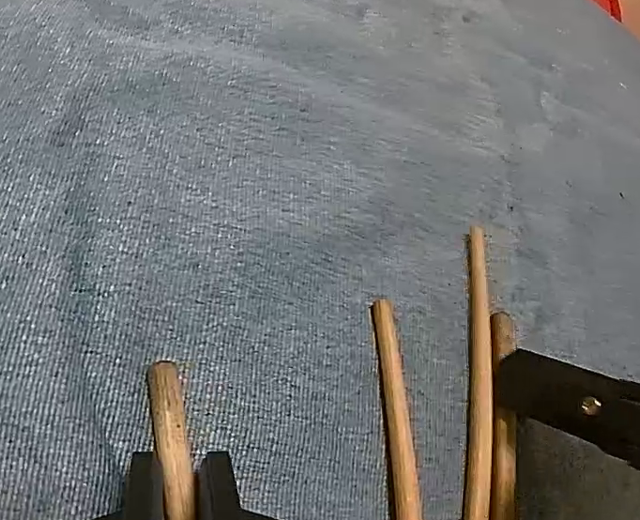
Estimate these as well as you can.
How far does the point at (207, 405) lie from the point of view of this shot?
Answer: approximately 132 mm
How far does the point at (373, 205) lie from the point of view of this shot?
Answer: approximately 189 mm
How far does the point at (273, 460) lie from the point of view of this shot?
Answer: approximately 133 mm
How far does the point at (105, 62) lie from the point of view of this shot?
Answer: approximately 165 mm
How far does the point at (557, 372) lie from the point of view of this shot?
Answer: approximately 162 mm
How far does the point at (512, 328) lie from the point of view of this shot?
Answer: approximately 196 mm
